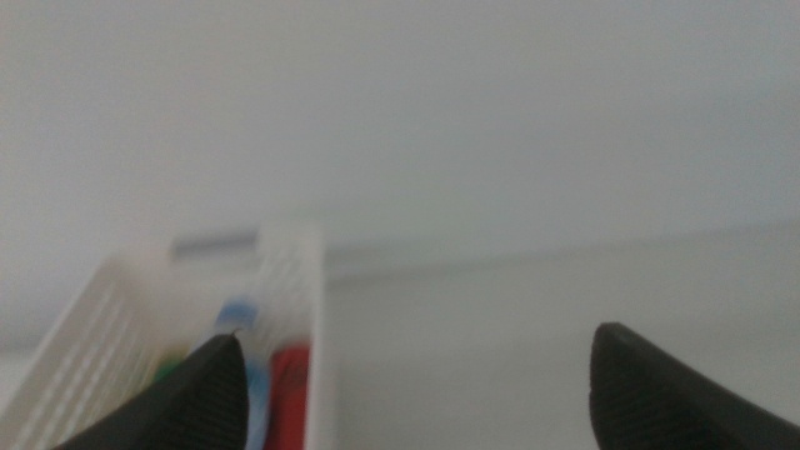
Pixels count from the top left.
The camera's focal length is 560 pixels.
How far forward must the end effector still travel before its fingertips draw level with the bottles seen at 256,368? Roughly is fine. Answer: ~29 centimeters.
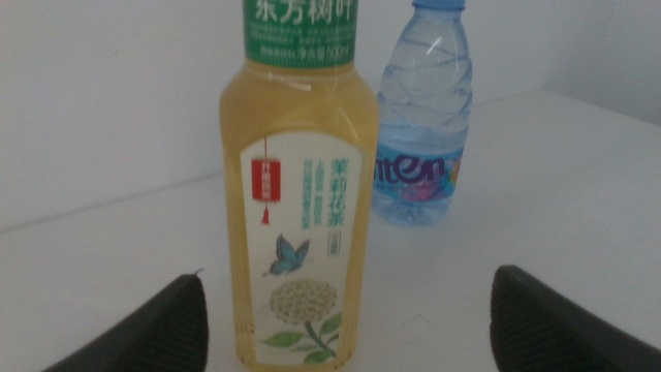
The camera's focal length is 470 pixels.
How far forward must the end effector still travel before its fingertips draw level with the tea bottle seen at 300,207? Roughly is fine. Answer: ~6 centimeters.
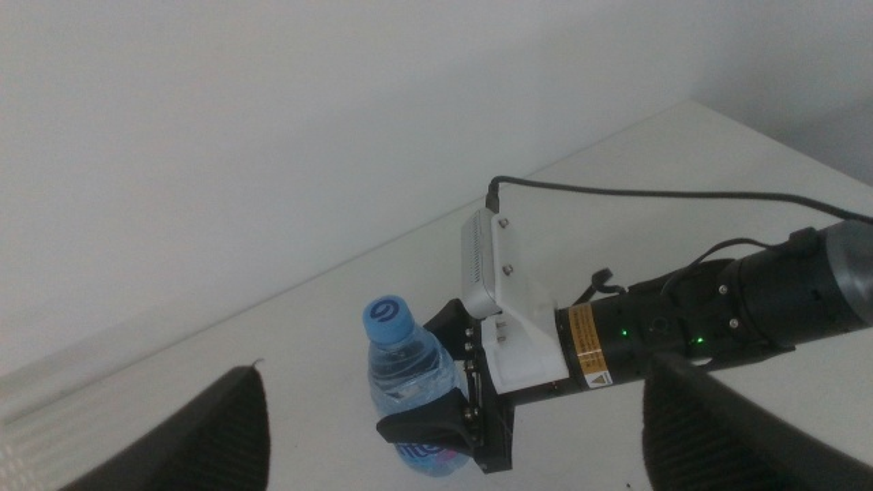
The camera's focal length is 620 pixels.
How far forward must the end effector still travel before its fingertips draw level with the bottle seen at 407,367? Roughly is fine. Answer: ~24 centimeters.
